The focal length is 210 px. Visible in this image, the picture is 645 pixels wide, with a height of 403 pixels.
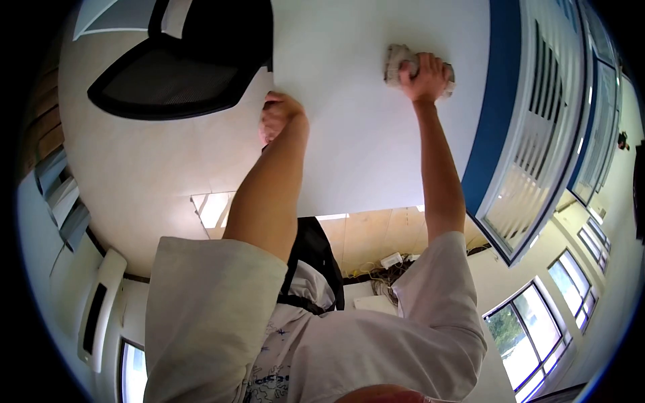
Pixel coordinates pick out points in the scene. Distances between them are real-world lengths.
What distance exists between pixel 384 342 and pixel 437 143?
36.5 centimetres

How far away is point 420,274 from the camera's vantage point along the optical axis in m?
0.301

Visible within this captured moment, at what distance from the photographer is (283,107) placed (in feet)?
1.299

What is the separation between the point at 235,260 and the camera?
151 mm

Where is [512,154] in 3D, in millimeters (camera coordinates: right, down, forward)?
(525, -113, 434)

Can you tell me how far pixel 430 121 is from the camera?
1.292ft

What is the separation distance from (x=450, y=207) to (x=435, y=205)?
2.8 centimetres

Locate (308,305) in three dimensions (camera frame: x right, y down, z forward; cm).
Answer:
(-6.6, 28.2, 46.0)

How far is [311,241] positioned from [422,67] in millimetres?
619

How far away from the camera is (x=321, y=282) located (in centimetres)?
55.3

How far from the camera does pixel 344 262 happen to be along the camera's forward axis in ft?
6.952

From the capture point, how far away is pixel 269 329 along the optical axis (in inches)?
9.13

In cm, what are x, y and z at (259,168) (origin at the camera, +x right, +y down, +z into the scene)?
(-8.4, -2.7, 22.0)

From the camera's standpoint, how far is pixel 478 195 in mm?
567

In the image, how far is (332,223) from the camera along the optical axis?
1763mm
